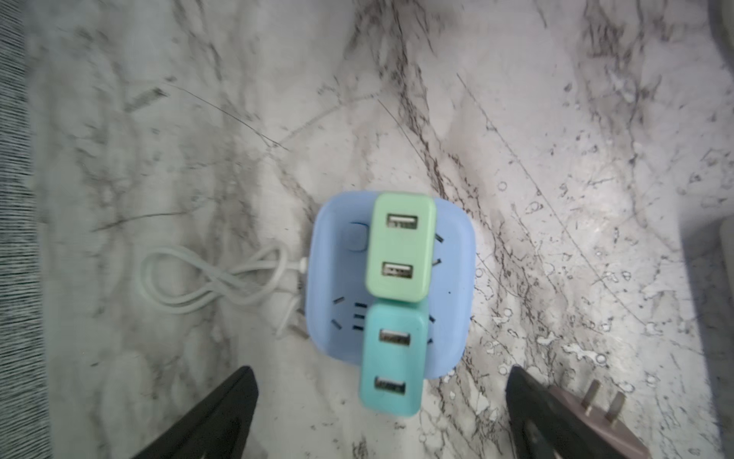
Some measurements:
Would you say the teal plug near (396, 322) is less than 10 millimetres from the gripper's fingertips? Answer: no
